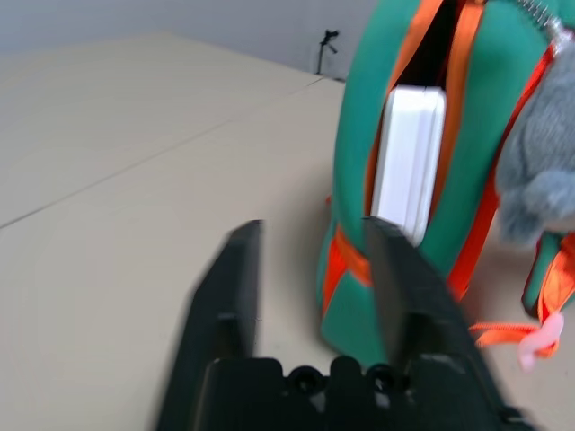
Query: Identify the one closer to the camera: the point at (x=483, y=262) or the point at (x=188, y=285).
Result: point at (x=188, y=285)
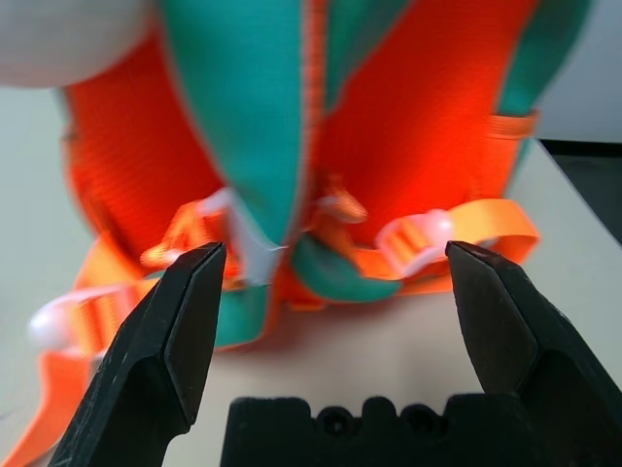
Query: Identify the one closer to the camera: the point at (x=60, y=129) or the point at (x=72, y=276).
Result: point at (x=72, y=276)
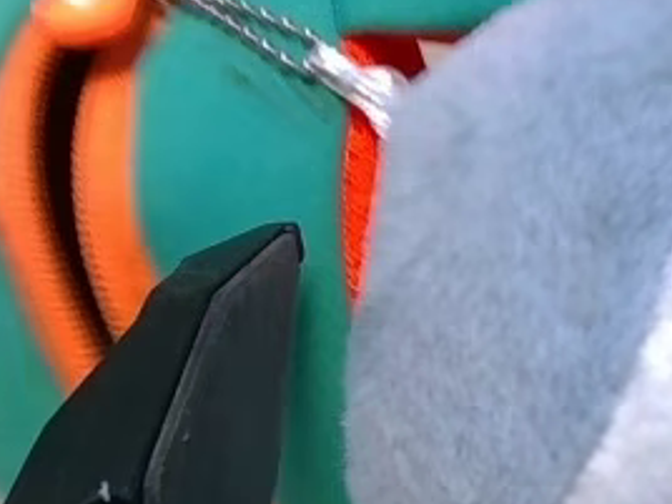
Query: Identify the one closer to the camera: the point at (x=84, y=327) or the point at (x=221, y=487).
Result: point at (x=221, y=487)
